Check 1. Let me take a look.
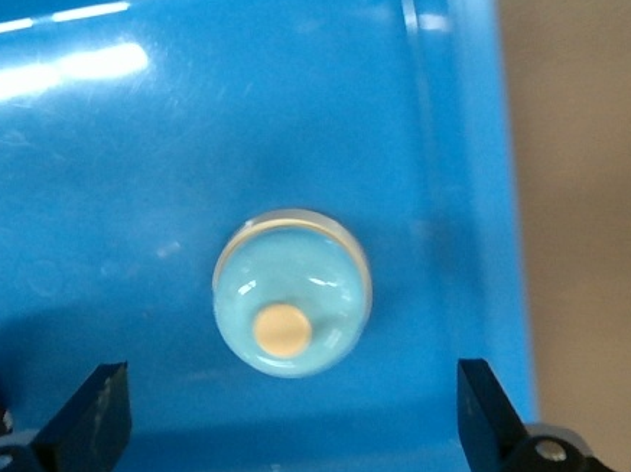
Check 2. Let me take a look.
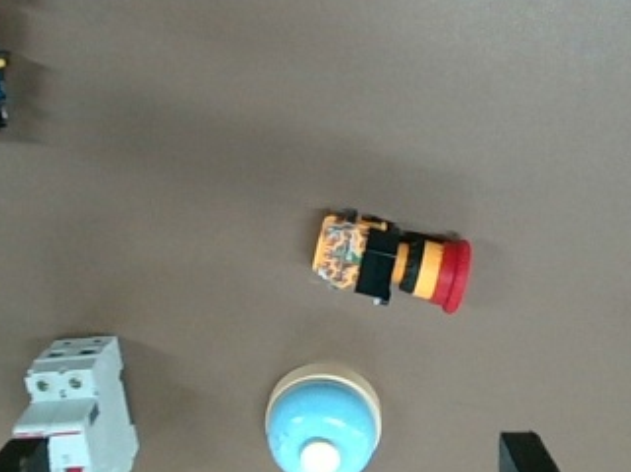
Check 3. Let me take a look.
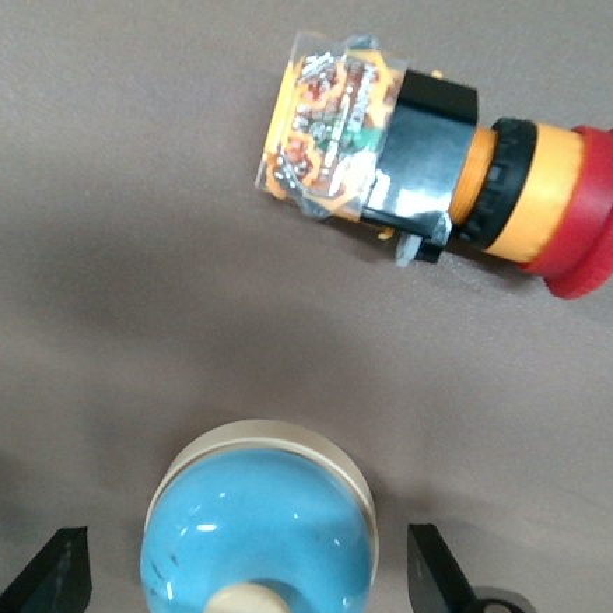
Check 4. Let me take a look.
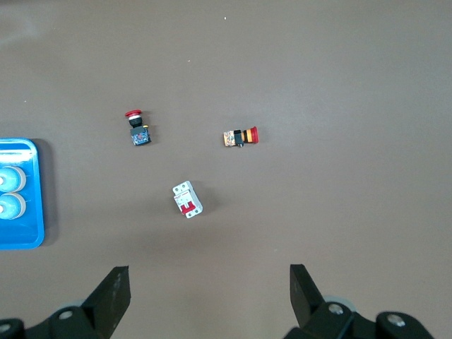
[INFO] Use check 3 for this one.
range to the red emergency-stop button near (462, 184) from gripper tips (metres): 0.12
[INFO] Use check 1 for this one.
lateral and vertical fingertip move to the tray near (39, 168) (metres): left: 0.11 / up: 0.05
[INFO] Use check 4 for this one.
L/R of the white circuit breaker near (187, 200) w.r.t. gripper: left
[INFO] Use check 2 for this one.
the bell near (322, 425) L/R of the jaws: right
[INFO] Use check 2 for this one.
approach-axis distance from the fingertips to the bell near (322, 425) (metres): 0.22
